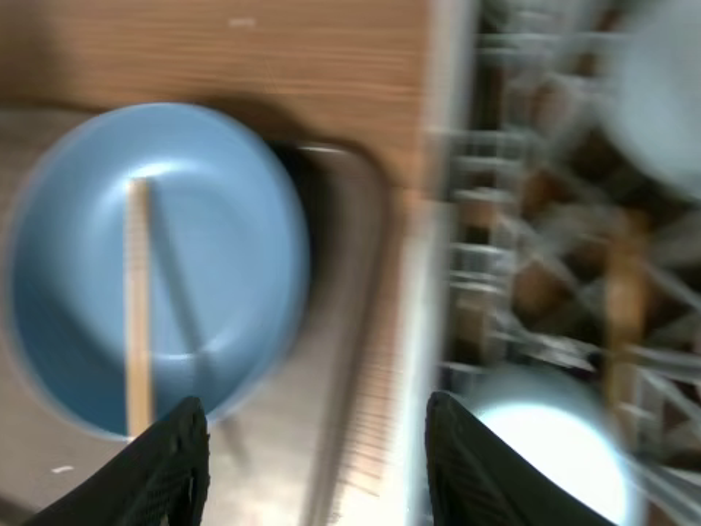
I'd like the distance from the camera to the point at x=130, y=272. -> 32 centimeters
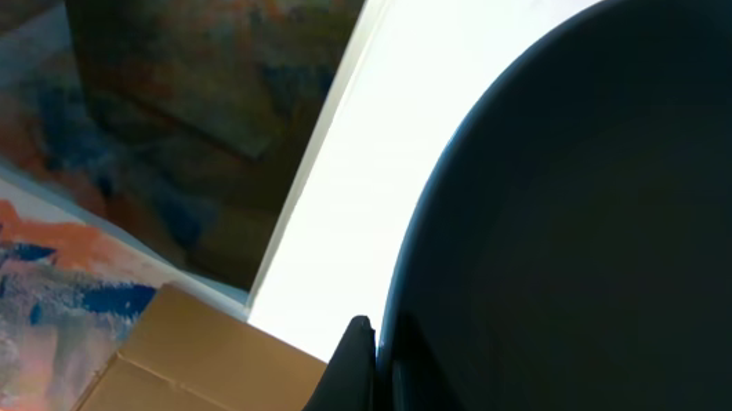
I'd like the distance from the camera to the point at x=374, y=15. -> 46 centimeters
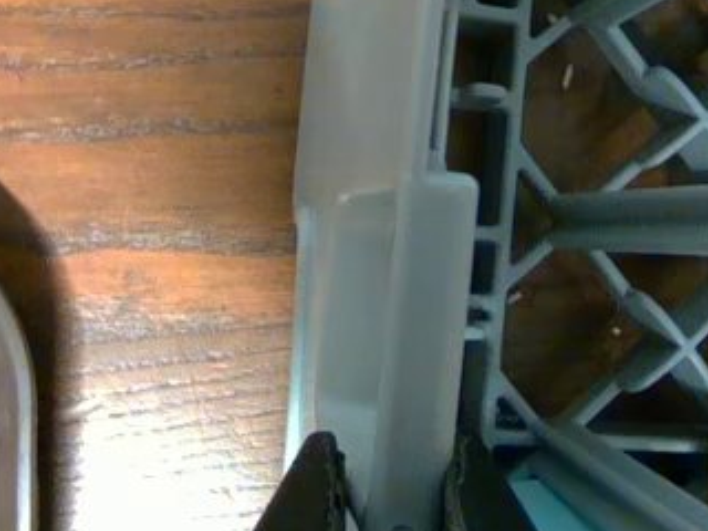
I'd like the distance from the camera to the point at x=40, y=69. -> 17 centimeters
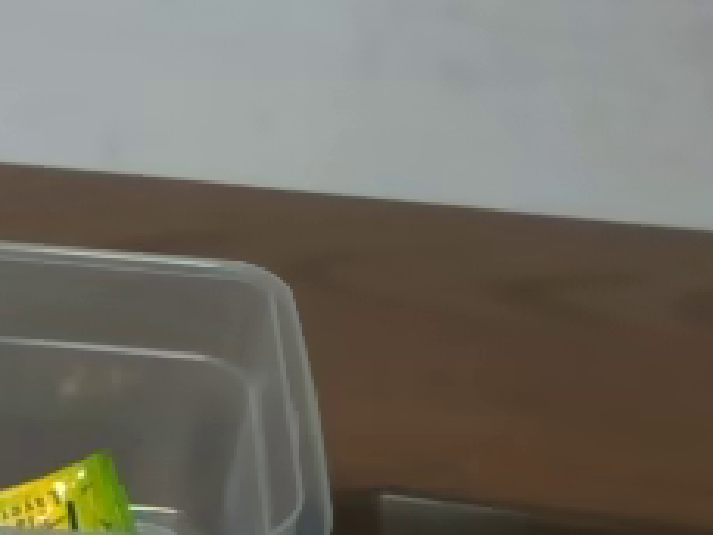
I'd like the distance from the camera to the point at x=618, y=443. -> 44 centimeters
